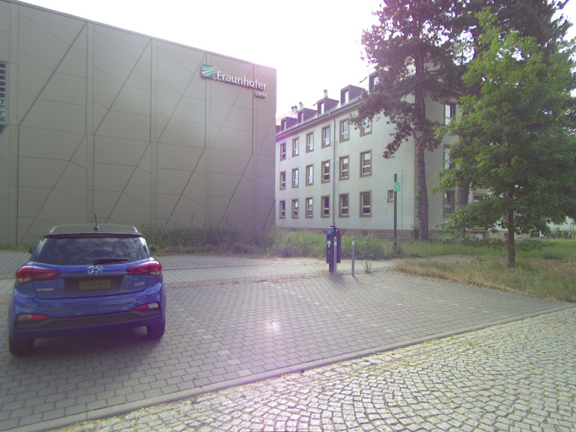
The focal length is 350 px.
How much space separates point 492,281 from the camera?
917 cm

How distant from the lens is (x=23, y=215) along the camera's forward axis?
14.7 m

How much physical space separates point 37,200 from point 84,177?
2.03 metres

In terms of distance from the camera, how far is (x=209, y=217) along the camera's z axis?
18810 millimetres

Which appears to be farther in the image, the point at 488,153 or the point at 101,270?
the point at 488,153

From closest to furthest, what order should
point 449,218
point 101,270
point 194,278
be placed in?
point 101,270 < point 194,278 < point 449,218

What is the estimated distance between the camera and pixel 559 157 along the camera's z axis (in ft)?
33.1

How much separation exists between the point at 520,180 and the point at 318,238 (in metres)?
8.53

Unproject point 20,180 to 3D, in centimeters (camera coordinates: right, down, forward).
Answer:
(-1114, -140, 1470)

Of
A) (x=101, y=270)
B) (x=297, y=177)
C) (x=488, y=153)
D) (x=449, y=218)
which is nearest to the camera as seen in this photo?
(x=101, y=270)

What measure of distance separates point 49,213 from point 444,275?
15.7m

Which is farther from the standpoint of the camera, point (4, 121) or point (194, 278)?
point (4, 121)

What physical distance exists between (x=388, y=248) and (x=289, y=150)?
2851cm

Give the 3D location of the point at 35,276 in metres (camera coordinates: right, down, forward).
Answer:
(-2.79, 0.64, 3.89)

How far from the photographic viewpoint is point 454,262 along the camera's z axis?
1116cm

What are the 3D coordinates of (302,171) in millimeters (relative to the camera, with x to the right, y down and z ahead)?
(1658, -4821, 39843)

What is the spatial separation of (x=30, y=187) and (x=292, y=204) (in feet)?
96.6

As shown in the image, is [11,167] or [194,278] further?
[11,167]

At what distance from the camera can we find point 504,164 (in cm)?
1153

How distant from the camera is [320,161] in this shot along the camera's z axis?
37.0m

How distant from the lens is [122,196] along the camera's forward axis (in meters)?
16.7

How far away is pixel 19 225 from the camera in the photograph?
14672 mm

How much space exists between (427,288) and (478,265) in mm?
3912
